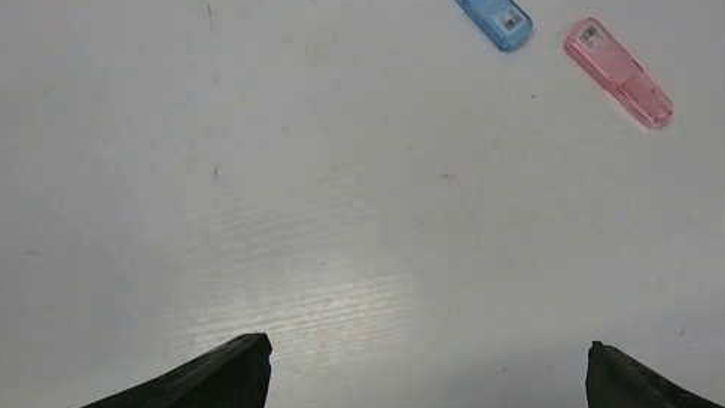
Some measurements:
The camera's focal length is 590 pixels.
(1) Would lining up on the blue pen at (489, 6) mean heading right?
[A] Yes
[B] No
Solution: [A] Yes
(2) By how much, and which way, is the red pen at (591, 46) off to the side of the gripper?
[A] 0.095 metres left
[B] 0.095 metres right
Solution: [B] 0.095 metres right
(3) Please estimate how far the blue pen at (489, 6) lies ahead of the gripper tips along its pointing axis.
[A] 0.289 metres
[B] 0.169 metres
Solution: [A] 0.289 metres
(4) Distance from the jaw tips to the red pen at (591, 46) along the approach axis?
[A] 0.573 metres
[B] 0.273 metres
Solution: [B] 0.273 metres
